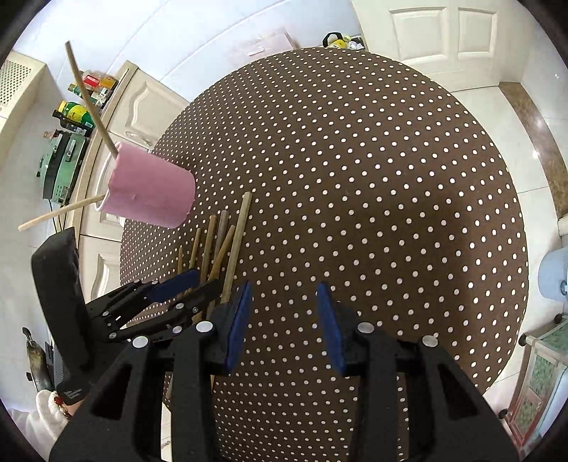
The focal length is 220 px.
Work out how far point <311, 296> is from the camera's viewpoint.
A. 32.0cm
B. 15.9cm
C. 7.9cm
B
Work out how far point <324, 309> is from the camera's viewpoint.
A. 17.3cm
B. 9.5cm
B
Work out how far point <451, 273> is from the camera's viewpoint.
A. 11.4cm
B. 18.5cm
A
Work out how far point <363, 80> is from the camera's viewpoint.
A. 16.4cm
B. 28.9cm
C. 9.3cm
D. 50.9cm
A
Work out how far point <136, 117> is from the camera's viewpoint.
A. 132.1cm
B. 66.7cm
B
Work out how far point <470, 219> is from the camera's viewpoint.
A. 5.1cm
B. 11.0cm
B
